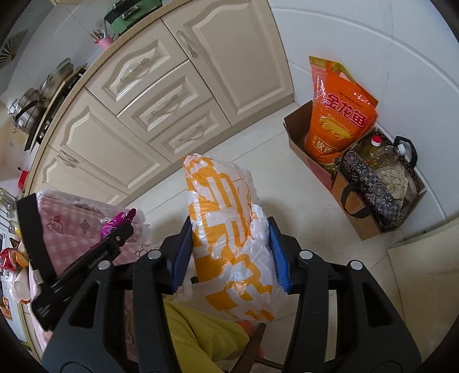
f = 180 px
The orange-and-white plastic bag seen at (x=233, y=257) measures 0.05 m across.
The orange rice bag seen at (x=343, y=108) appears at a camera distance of 0.47 m.
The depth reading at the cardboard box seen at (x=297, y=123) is 0.73 m.
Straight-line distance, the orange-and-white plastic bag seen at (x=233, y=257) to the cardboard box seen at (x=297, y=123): 0.75 m.
